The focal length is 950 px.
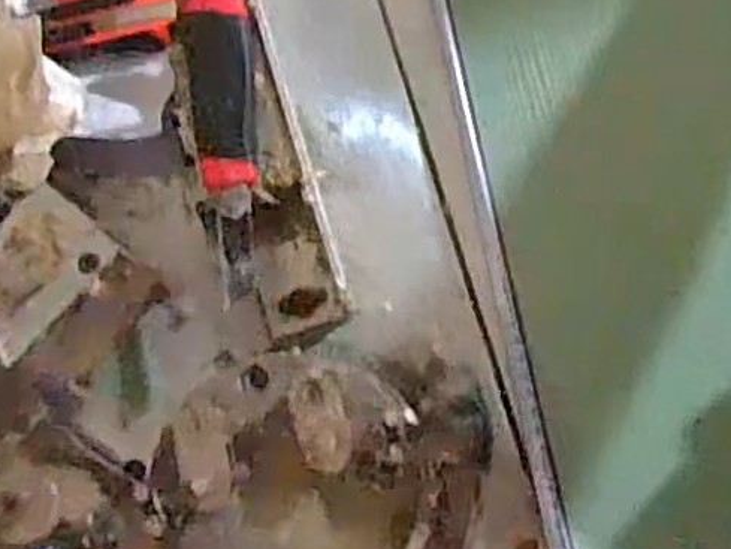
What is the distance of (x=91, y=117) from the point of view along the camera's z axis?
0.546 metres

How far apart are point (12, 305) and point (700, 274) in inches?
14.87

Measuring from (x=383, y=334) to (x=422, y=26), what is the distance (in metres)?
0.204

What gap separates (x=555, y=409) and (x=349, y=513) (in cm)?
16.9

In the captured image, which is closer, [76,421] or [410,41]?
[76,421]

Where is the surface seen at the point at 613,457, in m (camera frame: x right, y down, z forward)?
(0.135, 0.099, 0.512)

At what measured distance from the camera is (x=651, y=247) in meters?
0.558

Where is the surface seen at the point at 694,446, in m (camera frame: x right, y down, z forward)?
(0.175, 0.091, 0.500)

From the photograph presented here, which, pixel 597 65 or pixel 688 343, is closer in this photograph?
pixel 688 343

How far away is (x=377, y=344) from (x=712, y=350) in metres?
0.188

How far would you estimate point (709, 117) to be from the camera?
571 millimetres

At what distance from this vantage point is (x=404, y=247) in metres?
0.566

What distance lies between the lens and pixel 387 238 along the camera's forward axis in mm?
566

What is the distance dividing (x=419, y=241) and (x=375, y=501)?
0.651ft

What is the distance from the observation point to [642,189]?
0.568 metres

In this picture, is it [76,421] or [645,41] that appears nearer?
[76,421]

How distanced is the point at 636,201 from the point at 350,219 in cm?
17.2

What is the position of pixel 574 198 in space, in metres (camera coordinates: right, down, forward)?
(0.127, -0.046, 0.571)

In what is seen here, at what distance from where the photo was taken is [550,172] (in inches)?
22.68

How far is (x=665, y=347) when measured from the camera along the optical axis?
53.5 centimetres

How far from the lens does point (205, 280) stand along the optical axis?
1.848 feet
